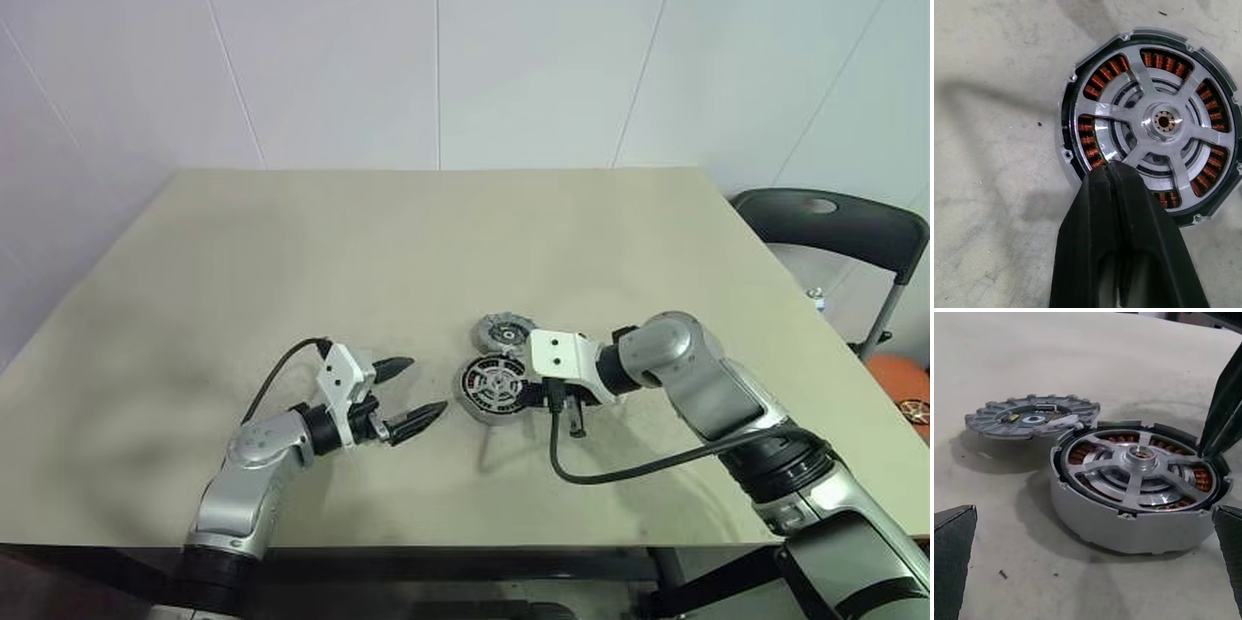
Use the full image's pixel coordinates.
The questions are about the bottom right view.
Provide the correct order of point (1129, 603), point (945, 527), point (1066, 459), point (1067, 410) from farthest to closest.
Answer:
point (1067, 410) → point (1066, 459) → point (1129, 603) → point (945, 527)

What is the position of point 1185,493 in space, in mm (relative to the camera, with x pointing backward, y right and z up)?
(-175, 47, -14)

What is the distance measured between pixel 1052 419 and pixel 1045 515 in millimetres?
79

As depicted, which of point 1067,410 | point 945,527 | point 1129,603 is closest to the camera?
point 945,527

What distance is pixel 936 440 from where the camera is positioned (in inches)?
9.84

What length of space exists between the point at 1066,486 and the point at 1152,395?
210 mm

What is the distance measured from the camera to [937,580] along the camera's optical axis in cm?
7.1

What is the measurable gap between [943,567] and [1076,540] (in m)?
0.105

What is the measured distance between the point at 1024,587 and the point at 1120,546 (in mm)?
47

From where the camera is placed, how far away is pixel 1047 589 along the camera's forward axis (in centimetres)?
14.8

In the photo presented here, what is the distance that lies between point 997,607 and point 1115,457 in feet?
0.319

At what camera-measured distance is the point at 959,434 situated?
0.259 meters

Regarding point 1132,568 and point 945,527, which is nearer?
point 945,527

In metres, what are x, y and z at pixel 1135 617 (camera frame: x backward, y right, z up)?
(-0.140, 0.019, -0.061)

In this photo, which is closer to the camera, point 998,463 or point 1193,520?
point 1193,520

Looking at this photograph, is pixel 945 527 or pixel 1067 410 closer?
pixel 945 527

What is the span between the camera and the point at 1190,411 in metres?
0.325

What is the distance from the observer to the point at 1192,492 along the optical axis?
175 mm

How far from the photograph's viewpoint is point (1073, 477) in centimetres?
17.7

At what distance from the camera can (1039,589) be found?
0.148 meters

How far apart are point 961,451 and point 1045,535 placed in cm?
10.1

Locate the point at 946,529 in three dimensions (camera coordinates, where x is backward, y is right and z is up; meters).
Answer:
(-0.079, -0.033, -0.015)

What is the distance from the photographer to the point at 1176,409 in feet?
1.070
